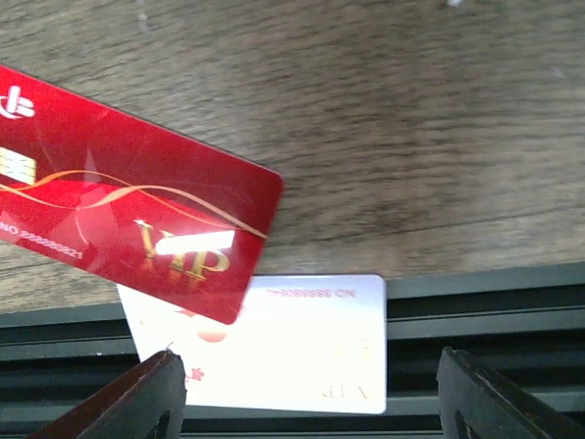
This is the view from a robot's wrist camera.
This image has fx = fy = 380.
On a mirror-reversed display of this view, which side of the white card at (303,348) would the red card at (105,192) show up on, right or left? -> Right.
Which side of the white card at (303,348), left or right in the camera view, faces away from the red card at (105,192)? -> Right.
